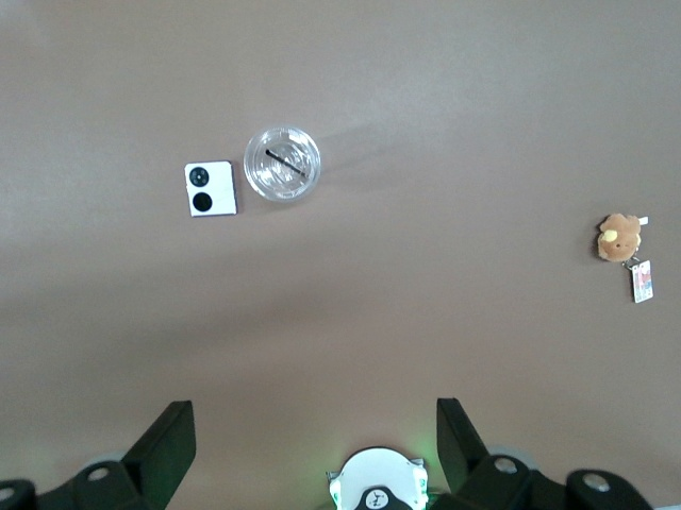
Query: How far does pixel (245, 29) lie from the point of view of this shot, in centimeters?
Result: About 62 cm from the camera.
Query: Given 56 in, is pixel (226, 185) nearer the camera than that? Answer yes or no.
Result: yes
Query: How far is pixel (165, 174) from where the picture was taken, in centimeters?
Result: It's about 67 cm away.
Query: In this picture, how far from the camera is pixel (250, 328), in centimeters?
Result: Depth: 72 cm.
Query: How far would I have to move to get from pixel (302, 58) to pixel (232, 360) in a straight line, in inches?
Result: I'd say 20 in.
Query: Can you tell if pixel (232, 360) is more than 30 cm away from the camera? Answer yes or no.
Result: yes
